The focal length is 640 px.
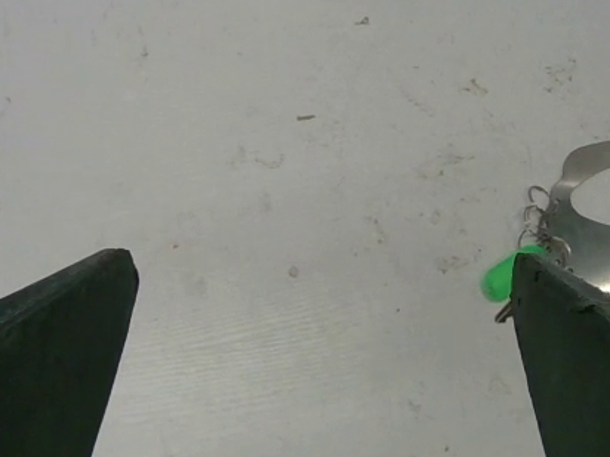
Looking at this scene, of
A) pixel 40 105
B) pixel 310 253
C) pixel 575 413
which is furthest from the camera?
pixel 40 105

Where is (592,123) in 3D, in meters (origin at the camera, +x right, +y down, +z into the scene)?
(0.207, -0.075, 0.443)

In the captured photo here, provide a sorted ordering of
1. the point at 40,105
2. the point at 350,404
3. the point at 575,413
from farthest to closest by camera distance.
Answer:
the point at 40,105, the point at 350,404, the point at 575,413

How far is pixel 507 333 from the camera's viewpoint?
0.396 meters

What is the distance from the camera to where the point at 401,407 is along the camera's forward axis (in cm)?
38.2

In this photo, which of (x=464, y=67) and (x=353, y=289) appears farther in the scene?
(x=464, y=67)

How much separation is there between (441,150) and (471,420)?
17.7 centimetres

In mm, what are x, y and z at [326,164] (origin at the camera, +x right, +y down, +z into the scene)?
(15, -43, 431)

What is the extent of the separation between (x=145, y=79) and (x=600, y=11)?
0.348 meters

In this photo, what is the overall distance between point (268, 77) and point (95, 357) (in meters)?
0.347

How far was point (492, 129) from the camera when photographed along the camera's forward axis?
1.448 ft

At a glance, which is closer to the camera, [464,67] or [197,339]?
[197,339]

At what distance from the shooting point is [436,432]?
0.377m

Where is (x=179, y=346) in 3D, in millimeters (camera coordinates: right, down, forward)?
(-74, 70, 392)

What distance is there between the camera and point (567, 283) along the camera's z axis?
0.116 meters

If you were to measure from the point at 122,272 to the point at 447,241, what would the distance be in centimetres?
30.1

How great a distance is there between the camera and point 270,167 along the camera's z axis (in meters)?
0.430

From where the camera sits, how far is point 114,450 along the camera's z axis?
1.225 ft

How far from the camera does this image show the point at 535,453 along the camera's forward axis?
1.228ft

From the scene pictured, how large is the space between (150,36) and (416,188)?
22.0cm

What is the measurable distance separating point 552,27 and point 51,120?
1.216 feet

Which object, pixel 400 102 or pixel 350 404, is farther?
pixel 400 102

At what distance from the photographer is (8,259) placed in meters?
0.407
